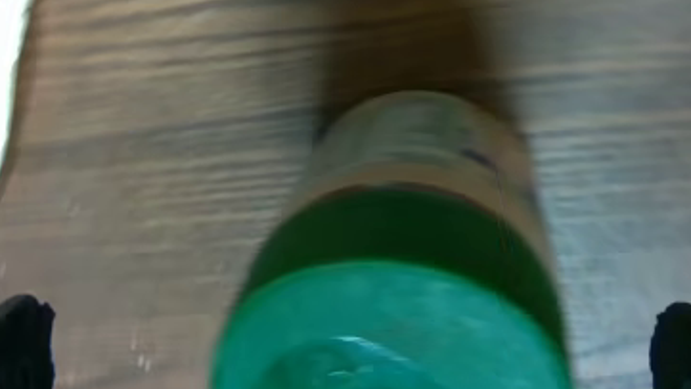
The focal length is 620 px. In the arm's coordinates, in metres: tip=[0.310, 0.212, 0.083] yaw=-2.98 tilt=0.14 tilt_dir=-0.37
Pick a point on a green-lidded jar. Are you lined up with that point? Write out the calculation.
Green-lidded jar: pixel (393, 345)
Spot straight below the gripper: (367, 324)
Offset right in the image: about 0.003 m
Offset up in the image: about -0.004 m
Image right, in the arm's axes = (cos(yaw), sin(yaw)) = (cos(-2.98), sin(-2.98)) = (-0.987, -0.161)
Image up, in the arm's axes = (-sin(yaw), cos(yaw)) = (0.161, -0.987)
Move = offset right * image right + offset up * image up = 0.003 * (-0.987, -0.161) + (-0.004) * (0.161, -0.987) = (-0.004, 0.003) m
New position = tip + move = (0.310, 0.212) + (-0.004, 0.003) = (0.306, 0.215) m
Distance to move = sqrt((-0.004)^2 + 0.003^2) = 0.005 m
Lined up (within 0.02 m)? 0.005 < 0.02, so yes
